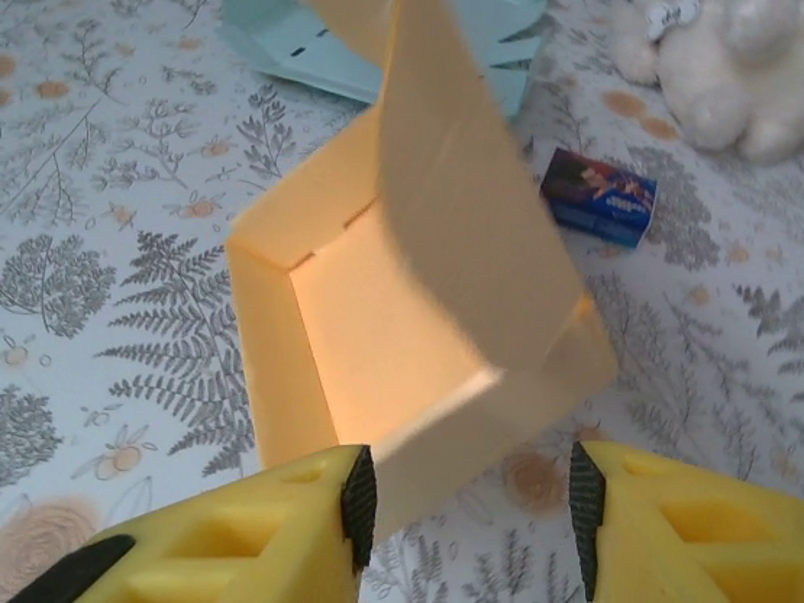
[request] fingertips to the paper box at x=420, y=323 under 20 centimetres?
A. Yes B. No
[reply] A.
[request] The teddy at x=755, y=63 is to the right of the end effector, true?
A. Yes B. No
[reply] A.
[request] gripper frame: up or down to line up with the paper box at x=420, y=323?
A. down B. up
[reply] A.
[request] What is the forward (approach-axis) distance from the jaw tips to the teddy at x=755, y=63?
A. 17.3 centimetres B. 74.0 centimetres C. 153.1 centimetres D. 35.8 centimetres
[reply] D.
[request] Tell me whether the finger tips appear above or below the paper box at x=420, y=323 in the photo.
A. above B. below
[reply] B.
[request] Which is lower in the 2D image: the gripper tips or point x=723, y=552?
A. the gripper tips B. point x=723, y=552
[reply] B.
